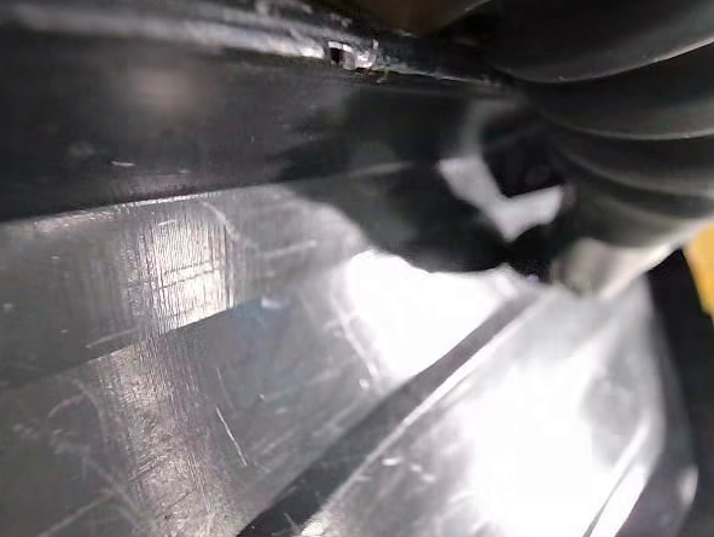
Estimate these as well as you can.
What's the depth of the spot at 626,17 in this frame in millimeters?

The camera is 63 millimetres from the spot at 626,17.

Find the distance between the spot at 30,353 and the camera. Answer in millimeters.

I'd estimate 74 millimetres.

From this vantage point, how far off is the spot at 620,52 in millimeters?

Looks like 65 millimetres.

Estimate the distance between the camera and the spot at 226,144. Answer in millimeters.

It's about 77 millimetres away.

